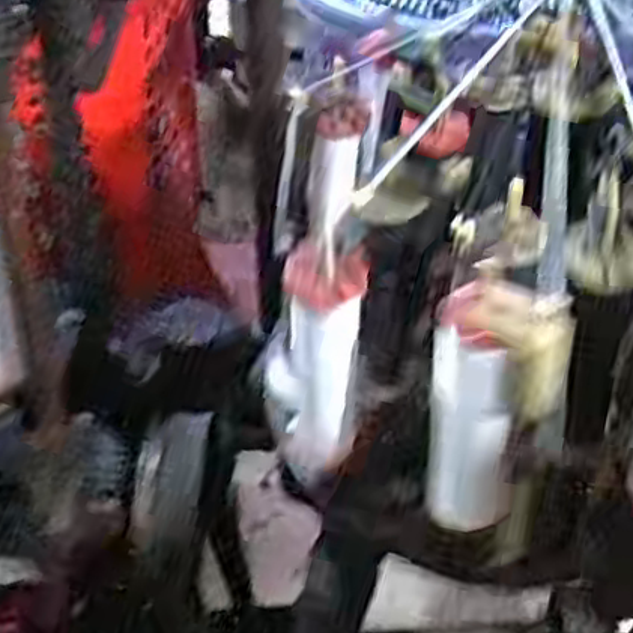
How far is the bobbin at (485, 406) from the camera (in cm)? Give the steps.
Edge pixels: (486, 281), (460, 533)
Real size ≈ 13.3 cm
Apparent size = √((486 − 460)² + (533 − 281)²) = 253 px
Focal length ≈ 960 px
Depth = focal length × real size / apparent size = 960 × 13.3 / 253 = 50.5 cm
